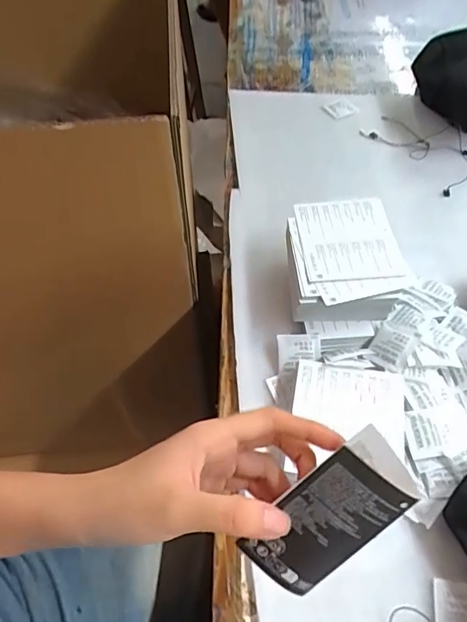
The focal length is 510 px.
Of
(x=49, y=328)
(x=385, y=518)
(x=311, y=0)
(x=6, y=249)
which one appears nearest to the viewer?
(x=385, y=518)

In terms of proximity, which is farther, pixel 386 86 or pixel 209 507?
pixel 386 86

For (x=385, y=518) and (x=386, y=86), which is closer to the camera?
(x=385, y=518)

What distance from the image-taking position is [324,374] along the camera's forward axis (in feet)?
1.445

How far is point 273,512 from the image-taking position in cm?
25.4

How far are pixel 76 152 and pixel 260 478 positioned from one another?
288mm

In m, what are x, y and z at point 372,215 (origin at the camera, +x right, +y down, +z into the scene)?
(0.142, -0.097, 0.517)

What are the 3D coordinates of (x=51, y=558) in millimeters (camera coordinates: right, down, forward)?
(-145, 197, 401)

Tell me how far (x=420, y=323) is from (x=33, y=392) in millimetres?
442

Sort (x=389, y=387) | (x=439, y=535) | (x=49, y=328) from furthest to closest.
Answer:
(x=49, y=328) > (x=389, y=387) > (x=439, y=535)

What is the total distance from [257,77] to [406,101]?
0.248 m

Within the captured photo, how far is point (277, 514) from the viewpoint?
25.4 cm

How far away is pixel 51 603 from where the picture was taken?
15.21 inches

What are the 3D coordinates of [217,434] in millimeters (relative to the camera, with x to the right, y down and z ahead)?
(-9, 69, 281)

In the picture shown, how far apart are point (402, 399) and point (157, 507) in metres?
0.255

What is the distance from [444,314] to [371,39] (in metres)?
0.768

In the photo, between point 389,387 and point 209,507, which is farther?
point 389,387

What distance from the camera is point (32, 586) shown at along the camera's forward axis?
387mm

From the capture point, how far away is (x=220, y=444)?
28.1cm

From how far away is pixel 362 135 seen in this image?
28.85 inches

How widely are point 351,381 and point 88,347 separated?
317 mm

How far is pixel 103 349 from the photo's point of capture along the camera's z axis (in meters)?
0.608

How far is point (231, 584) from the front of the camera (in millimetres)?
364
